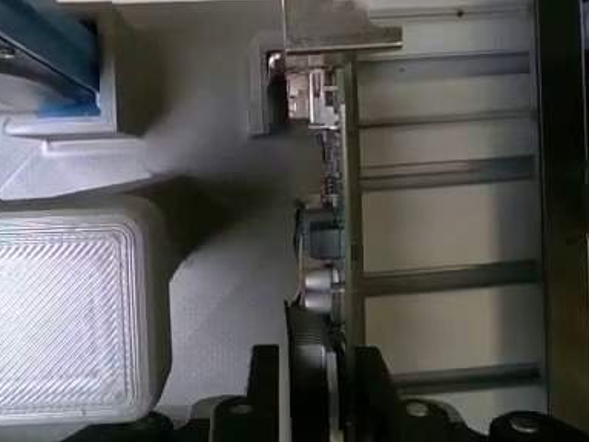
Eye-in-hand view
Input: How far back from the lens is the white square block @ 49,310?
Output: 7.4 cm
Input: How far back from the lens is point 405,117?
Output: 22.3 cm
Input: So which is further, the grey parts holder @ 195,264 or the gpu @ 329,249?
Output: the grey parts holder
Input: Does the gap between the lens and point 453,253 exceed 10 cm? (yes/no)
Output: yes
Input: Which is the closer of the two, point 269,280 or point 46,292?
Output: point 46,292
